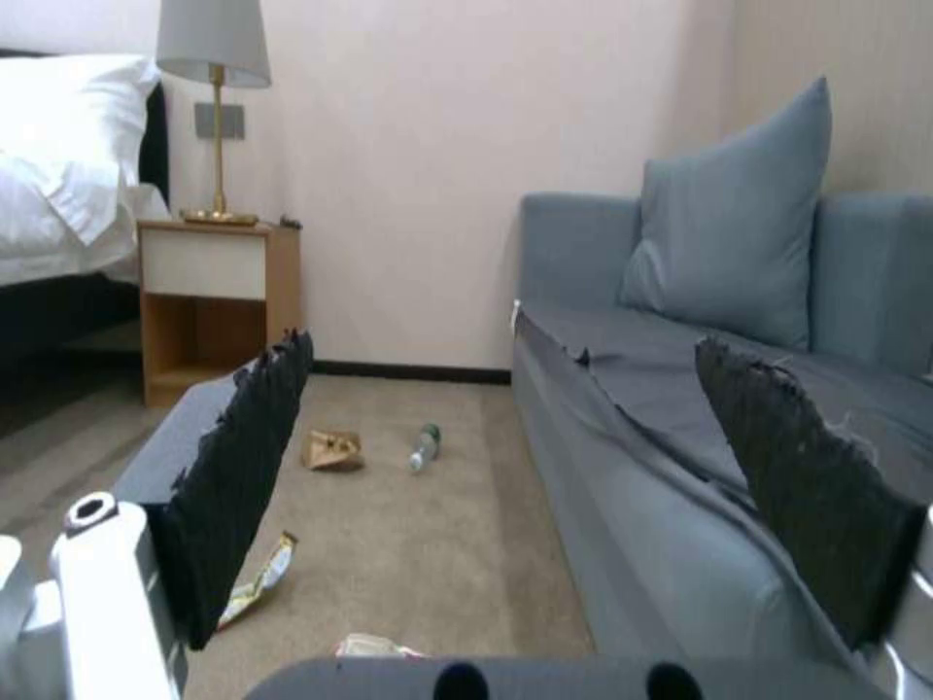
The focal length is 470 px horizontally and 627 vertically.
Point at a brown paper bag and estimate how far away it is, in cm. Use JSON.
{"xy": [335, 450], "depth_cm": 120.1}
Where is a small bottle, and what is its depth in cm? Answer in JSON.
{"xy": [429, 440], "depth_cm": 129.7}
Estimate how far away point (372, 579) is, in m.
0.87
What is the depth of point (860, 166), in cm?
117.4
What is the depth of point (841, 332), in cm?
106.4
